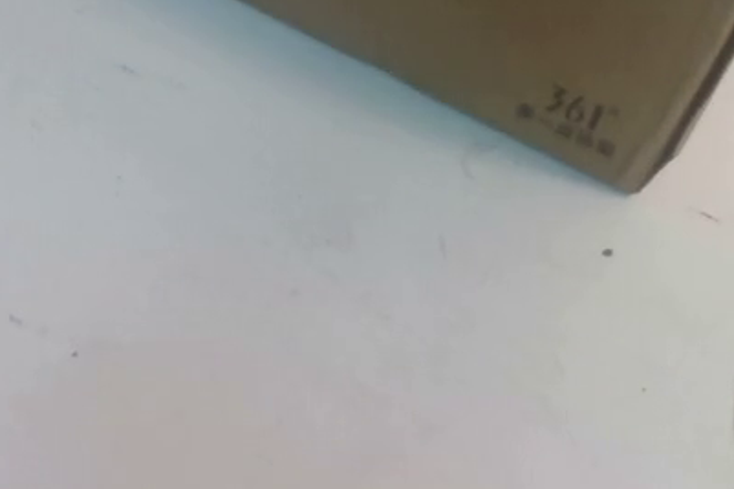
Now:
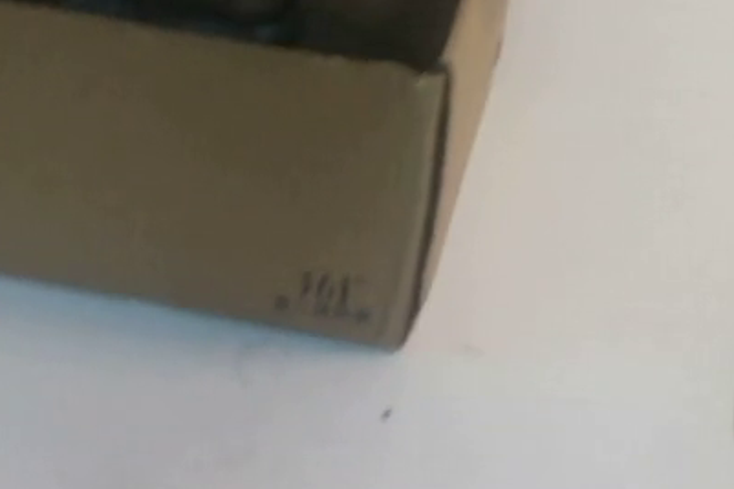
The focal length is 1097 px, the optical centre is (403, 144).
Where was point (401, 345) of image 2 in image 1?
[638, 191]
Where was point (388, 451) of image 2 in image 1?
[602, 290]
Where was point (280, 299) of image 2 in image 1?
[525, 110]
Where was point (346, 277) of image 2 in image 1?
[603, 106]
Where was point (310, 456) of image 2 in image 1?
[522, 272]
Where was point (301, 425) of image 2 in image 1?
[519, 240]
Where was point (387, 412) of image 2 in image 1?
[608, 251]
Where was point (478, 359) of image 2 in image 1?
[712, 227]
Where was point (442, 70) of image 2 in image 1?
out of view
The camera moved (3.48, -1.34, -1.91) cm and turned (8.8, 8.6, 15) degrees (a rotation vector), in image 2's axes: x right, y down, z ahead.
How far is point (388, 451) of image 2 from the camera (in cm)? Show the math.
Same point in image 1: (602, 290)
Lens distortion: small
With the camera's turn undone = (602, 290) rotated by (-8.8, -8.6, -15) degrees = (493, 424)
Disparity in x = 493 - 388 = 105 px
Pixels from centre = 493 - 403 = 90 px
Depth = (focal length * move right - pixels from centre * move ahead) / disparity = (1097 * 3.48 - 90 * (-1.91)) / 105 = (3817.56 - (-171.9)) / 105 = 3989.46 / 105 = 38.0 cm
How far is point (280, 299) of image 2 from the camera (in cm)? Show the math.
Same point in image 1: (525, 110)
Lens distortion: small
With the camera's turn undone = (525, 110) rotated by (-8.8, -8.6, -15) degrees = (371, 268)
Disparity in x = 371 - 280 = 91 px
Pixels from centre = 371 - 403 = -32 px
Depth = (focal length * move right - pixels from centre * move ahead) / disparity = (1097 * 3.48 - (-32) * (-1.91)) / 91 = (3817.56 - 61.12) / 91 = 3756.44 / 91 = 41.3 cm
